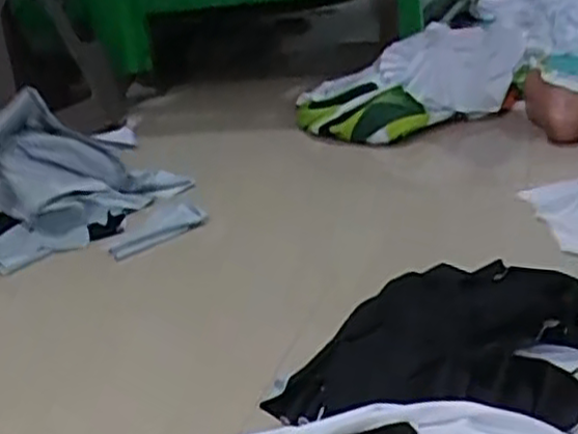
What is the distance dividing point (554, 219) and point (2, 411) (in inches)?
50.62

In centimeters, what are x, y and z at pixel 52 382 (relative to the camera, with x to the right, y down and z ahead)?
(-54.0, 37.8, 172.6)

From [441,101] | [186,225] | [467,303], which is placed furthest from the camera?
[441,101]

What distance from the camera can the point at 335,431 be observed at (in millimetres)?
708

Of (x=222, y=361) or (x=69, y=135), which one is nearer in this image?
(x=69, y=135)

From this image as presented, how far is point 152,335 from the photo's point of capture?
5.593 feet

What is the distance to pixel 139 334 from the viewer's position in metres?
1.692

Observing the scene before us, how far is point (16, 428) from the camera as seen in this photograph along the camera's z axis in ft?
5.709

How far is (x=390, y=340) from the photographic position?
2.827ft

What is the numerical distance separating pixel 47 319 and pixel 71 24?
3.177 ft

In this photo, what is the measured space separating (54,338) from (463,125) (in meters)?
1.060

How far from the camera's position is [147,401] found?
1.785 metres

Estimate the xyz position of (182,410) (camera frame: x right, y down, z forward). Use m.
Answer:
(-0.256, 0.463, 1.806)

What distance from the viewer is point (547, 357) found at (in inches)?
31.50

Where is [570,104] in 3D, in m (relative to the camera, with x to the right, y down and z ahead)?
(0.644, -0.258, 1.717)

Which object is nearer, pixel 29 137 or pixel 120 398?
pixel 29 137

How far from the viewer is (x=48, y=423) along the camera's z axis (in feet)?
5.868

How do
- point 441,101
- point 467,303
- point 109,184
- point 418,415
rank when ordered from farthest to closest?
1. point 441,101
2. point 109,184
3. point 467,303
4. point 418,415

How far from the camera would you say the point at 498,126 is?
1.813 m

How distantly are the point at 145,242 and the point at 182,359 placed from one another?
52.8 cm

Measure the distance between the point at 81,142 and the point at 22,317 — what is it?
473 millimetres

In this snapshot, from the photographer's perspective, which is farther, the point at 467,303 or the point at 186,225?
the point at 186,225

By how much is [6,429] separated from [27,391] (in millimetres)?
108
